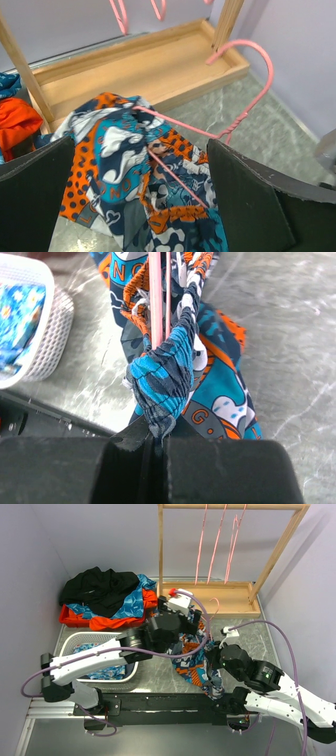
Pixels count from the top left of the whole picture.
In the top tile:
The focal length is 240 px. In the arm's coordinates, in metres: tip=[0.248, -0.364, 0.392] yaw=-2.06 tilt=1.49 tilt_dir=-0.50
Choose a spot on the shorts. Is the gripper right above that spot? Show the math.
Shorts: pixel (114, 155)
Going straight down, the gripper lands at: (132, 233)
Offset right in the picture ≈ -0.031 m
Offset up in the picture ≈ 0.067 m
Picture right, in the arm's axes = (cos(yaw), sin(yaw)) = (cos(-2.06), sin(-2.06)) = (-0.470, -0.883)
Picture up, in the arm's axes = (-sin(yaw), cos(yaw)) = (0.883, -0.470)
Move = offset right × picture right + offset up × picture up = -0.031 × (-0.470, -0.883) + 0.067 × (0.883, -0.470) = (0.074, -0.004) m
Goal = tip + move = (0.248, -0.364) + (0.074, -0.004) = (0.322, -0.368) m
Length of the move = √(0.074² + (-0.004)²) = 0.074 m
Lined up (within 0.02 m)? 0.074 ≥ 0.02, so no
